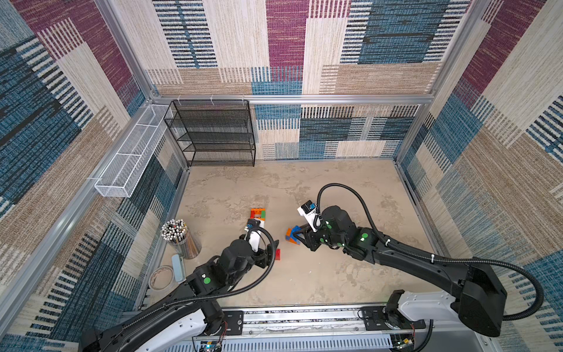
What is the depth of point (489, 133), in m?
0.710
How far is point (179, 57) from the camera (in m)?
0.834
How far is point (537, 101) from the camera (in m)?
0.574
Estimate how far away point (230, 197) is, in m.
1.089
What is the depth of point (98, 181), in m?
0.643
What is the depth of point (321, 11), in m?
0.732
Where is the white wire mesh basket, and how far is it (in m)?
(120, 178), 0.716 m
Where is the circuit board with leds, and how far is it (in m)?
(401, 342), 0.723 m
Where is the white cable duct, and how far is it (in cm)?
(242, 343), 72.0 cm
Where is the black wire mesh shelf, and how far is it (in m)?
(209, 133), 1.120 m
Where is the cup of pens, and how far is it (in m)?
(176, 232), 0.766 m
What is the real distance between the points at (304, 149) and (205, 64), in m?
0.612
